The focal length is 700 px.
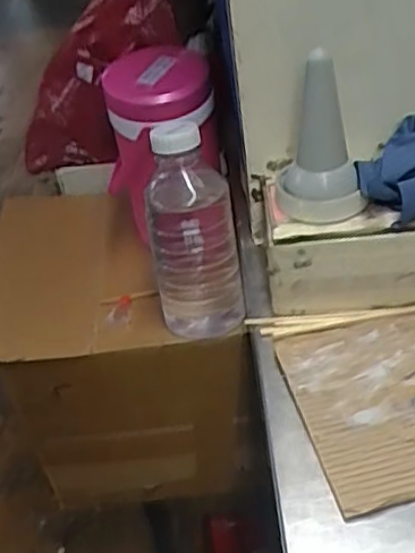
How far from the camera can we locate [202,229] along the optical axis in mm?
705

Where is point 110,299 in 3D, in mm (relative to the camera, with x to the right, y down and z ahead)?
(-119, 29, 861)

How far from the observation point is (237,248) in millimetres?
765

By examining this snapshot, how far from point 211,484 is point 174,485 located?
0.166 ft

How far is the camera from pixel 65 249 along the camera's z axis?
95.9 centimetres

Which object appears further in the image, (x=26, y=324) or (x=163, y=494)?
(x=163, y=494)

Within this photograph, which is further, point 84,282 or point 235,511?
point 235,511

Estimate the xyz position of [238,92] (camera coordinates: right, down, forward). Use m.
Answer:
(0.028, -0.166, 0.645)

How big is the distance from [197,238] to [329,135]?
163 millimetres

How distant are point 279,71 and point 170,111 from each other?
132mm

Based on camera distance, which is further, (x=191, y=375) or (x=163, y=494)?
(x=163, y=494)

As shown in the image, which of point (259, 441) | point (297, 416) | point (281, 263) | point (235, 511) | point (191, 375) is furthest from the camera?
point (235, 511)

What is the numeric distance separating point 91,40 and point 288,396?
0.622 m

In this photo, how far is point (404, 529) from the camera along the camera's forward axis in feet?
1.515

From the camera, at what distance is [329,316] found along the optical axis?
642 mm

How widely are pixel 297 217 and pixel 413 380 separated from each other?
0.554ft

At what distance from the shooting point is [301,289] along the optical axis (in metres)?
0.636

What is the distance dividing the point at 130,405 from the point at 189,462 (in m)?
0.137

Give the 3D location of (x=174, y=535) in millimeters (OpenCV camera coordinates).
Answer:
(-63, 482, 1276)

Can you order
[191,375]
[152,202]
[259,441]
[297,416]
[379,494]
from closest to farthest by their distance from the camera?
[379,494] → [297,416] → [152,202] → [191,375] → [259,441]

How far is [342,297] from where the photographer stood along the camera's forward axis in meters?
0.637

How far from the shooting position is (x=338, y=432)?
52.9cm

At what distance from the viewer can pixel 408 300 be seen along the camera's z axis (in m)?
0.634
